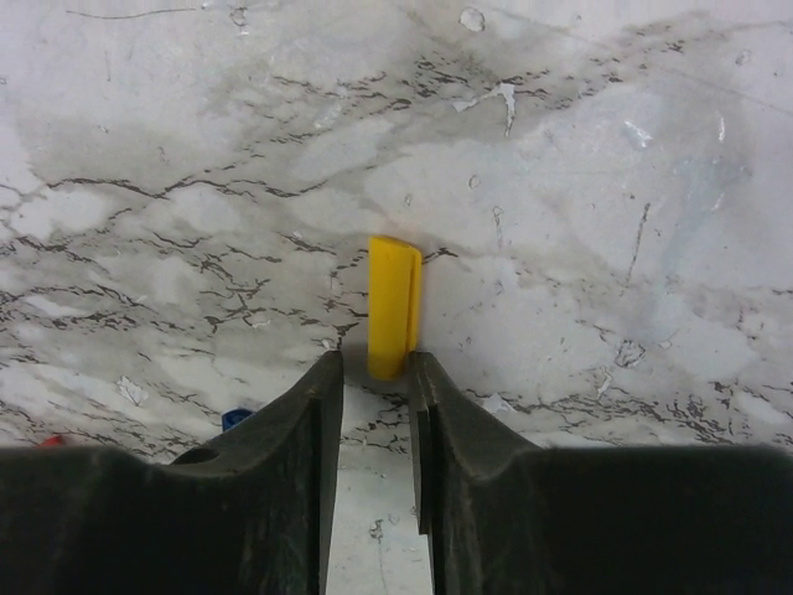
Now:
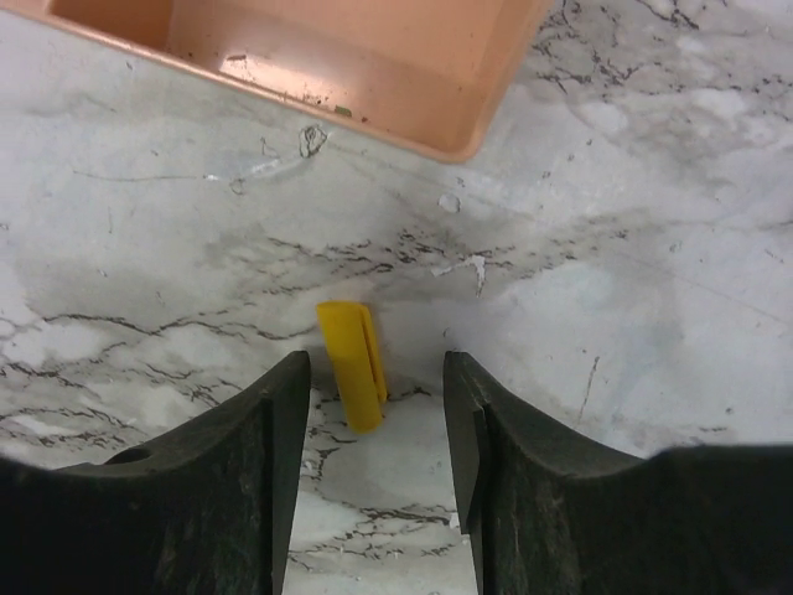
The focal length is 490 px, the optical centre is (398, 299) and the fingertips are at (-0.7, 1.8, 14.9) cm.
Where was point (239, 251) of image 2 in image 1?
[244, 94]
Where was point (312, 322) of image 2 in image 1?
[325, 177]
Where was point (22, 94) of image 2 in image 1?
out of view
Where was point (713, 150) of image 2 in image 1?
out of view
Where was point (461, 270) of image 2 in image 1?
[488, 103]
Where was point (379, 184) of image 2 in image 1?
[392, 2]
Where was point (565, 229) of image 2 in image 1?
[608, 45]
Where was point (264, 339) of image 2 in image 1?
[274, 196]
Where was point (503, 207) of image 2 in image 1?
[534, 21]
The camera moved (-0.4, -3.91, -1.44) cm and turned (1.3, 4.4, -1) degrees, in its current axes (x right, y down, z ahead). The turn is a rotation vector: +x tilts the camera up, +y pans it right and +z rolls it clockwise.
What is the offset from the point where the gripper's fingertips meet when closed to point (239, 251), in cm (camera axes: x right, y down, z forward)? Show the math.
Match in image 1: (244, 94)
Lens distortion: small
With the camera's turn undone = (244, 94) rotated by (-1.3, -4.4, 1) degrees = (207, 99)
Parallax in y = 99 − 251 = -152 px
Pixels from centre = 99 − 299 = -200 px
Depth = (focal length × move down − pixels from centre × move ahead) ÷ parallax = (490 × (-3.91) − (-200) × (-1.44)) ÷ (-152) = (-1915.9 − 288) ÷ (-152) = -2203.9 ÷ (-152) = 14.5 cm
Right of the camera = (x − centre x) × depth ÷ focal length = (239 − 398) × 14.5 ÷ 490 = -4.7 cm
Down from the camera = (y − centre y) × depth ÷ focal length = (251 − 299) × 14.5 ÷ 490 = -1.4 cm
From the fingertips = (right, down, depth) − fingertips = (-4.7, -1.4, 14.5) − (-0.7, 1.8, 14.9) = (-4.0, -3.2, -0.4) cm
Between the fingers? no
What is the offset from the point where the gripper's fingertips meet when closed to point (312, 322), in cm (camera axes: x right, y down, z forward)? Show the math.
Match in image 1: (325, 177)
Lens distortion: small
With the camera's turn undone = (325, 177) rotated by (-1.3, -4.4, 1) degrees = (289, 185)
Parallax in y = 185 − 322 = -137 px
Pixels from centre = 185 − 299 = -114 px
Depth = (focal length × move down − pixels from centre × move ahead) ÷ parallax = (490 × (-3.91) − (-114) × (-1.44)) ÷ (-137) = (-1915.9 − 164.16) ÷ (-137) = -2080.06 ÷ (-137) = 15.2 cm
Right of the camera = (x − centre x) × depth ÷ focal length = (312 − 398) × 15.2 ÷ 490 = -2.7 cm
Down from the camera = (y − centre y) × depth ÷ focal length = (322 − 299) × 15.2 ÷ 490 = 0.7 cm
From the fingertips = (right, down, depth) − fingertips = (-2.7, 0.7, 15.2) − (-0.7, 1.8, 14.9) = (-2.0, -1.1, 0.3) cm
Between the fingers? maybe
